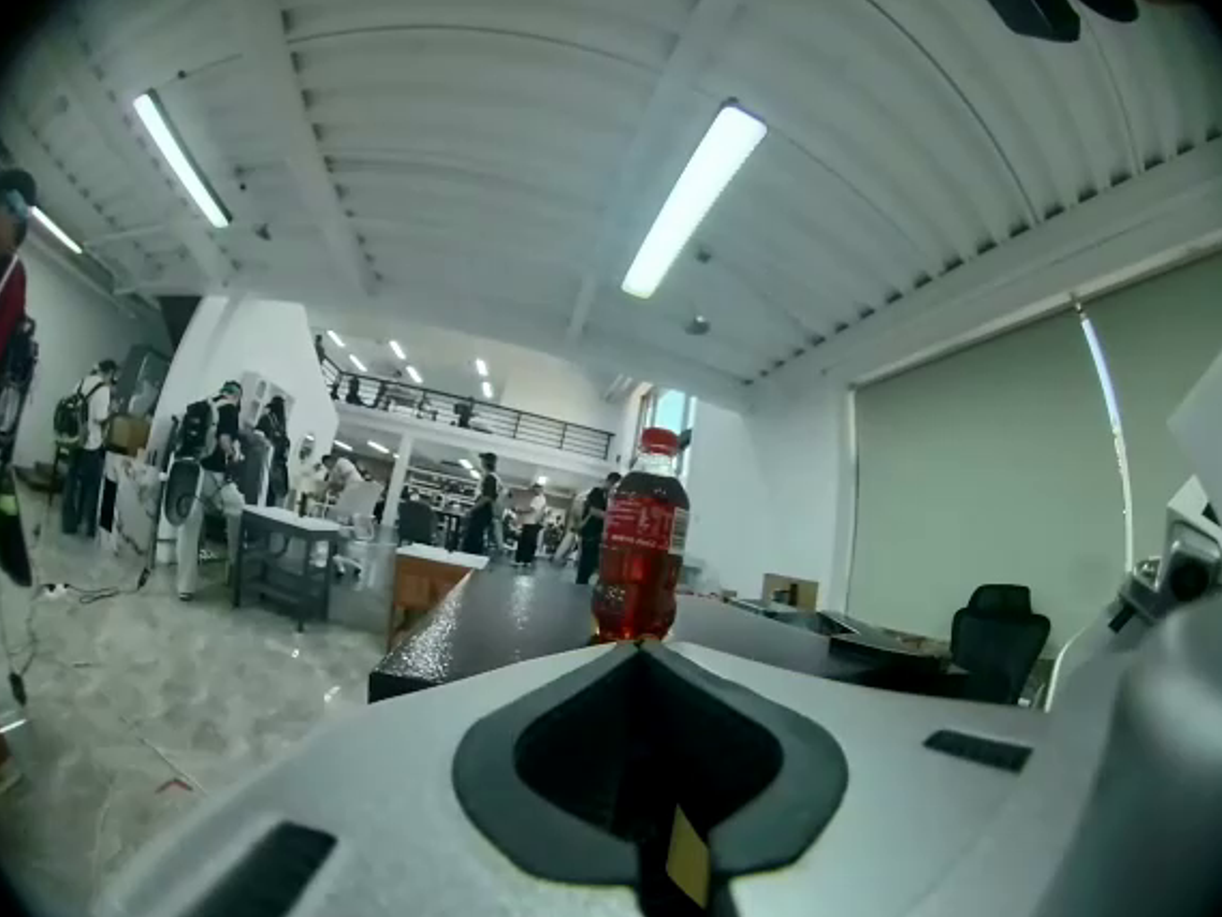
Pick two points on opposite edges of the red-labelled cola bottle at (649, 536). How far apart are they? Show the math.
Physical size: about 5.7 cm
Edge pixels: (604, 530), (685, 541)
Size in pixels = sqrt((685 - 604)^2 + (541 - 530)^2) = 82 px
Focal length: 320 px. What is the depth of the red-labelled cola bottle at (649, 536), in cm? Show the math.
Depth = focal length * physical size / size in pixels = 320 * 5.7 / 82 = 22.2 cm
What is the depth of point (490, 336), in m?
2.557
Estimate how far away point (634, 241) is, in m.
1.734
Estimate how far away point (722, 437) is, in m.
3.484
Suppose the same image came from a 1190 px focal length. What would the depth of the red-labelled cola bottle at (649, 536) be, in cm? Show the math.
Depth = focal length * physical size / size in pixels = 1190 * 5.7 / 82 = 82.7 cm
